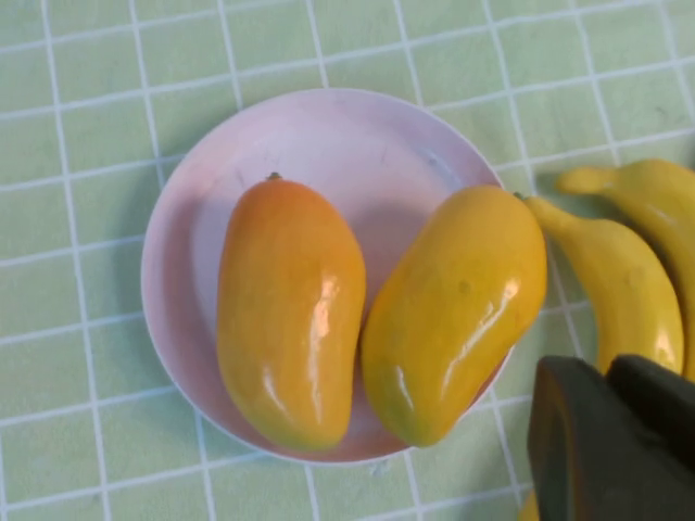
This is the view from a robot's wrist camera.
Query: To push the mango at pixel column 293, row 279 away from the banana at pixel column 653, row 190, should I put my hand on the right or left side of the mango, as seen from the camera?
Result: right
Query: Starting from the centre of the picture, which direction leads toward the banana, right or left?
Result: right
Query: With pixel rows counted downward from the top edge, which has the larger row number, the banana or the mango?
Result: the mango
